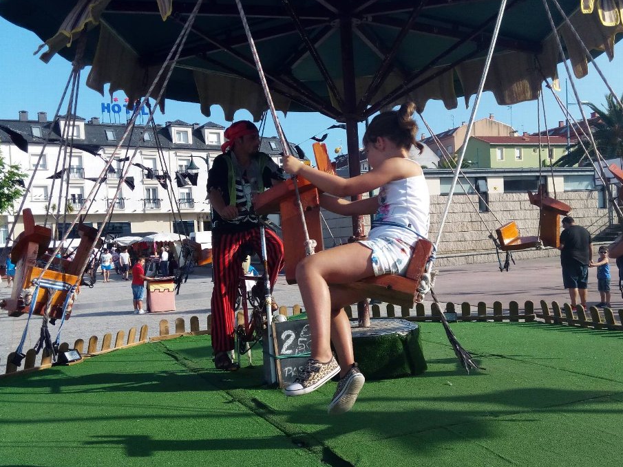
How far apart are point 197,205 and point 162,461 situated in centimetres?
3951

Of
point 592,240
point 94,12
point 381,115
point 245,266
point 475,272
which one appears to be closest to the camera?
point 381,115

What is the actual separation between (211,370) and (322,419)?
2.35 metres

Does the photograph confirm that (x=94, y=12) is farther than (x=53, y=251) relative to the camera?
No

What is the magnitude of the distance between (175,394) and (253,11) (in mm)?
3595

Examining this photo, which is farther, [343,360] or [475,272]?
[475,272]

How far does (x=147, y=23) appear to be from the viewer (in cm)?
633

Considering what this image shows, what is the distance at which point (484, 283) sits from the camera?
13.9m

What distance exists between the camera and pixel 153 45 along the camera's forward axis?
686 centimetres

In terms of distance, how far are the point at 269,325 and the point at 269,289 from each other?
0.30 metres

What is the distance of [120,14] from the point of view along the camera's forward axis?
596 cm

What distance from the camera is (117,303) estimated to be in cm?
1844

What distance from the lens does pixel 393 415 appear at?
167 inches

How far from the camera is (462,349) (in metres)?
5.60

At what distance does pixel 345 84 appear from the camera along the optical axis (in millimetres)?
6449

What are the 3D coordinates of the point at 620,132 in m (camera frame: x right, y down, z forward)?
(7.06, -2.31, 14.33)

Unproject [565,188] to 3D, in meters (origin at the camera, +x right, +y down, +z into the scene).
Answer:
(10.90, -1.95, 26.89)

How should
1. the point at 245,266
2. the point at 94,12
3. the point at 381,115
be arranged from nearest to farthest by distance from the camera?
the point at 381,115
the point at 94,12
the point at 245,266

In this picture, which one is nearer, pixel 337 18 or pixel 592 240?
pixel 337 18

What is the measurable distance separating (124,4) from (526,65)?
451cm

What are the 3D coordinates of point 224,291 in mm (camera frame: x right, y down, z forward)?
(-805, 545, 5854)

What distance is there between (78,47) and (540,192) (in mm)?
4878

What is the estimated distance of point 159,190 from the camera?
39871mm
